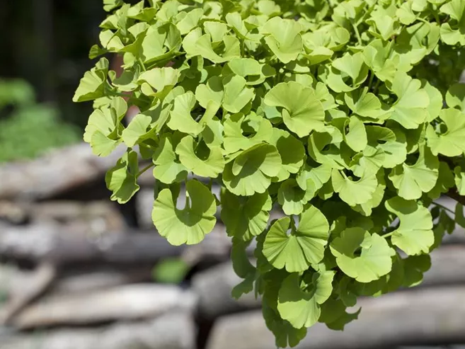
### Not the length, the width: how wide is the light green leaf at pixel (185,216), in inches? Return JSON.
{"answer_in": 2.2}

